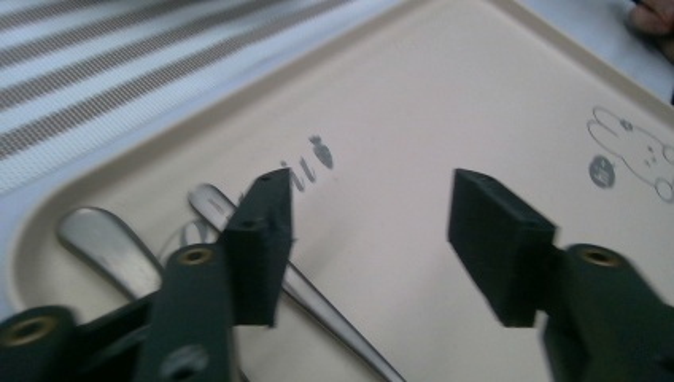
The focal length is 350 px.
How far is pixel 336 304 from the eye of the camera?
0.457ft

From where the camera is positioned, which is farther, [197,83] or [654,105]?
[654,105]

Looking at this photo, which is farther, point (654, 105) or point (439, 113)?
point (654, 105)

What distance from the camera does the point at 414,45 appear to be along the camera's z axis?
24.5 centimetres

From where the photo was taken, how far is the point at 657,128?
27.5 cm

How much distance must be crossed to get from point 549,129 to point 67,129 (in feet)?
0.920

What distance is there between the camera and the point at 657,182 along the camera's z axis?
0.242 metres

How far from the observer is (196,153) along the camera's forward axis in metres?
0.155

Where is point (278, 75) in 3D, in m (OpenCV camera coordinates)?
(-0.031, -0.061, 0.183)

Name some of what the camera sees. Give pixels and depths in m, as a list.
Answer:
- broad rounded handle (102, 252): 0.120 m

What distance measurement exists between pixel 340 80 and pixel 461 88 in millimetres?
88

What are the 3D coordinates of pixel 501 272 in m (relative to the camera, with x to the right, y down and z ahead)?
(0.039, 0.019, 0.081)

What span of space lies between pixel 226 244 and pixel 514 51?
293 millimetres

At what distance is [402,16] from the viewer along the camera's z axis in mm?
256

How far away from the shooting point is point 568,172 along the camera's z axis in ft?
0.728

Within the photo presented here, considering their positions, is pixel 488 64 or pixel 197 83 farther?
pixel 488 64

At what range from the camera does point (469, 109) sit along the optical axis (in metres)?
0.227

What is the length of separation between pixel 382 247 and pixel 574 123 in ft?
0.639
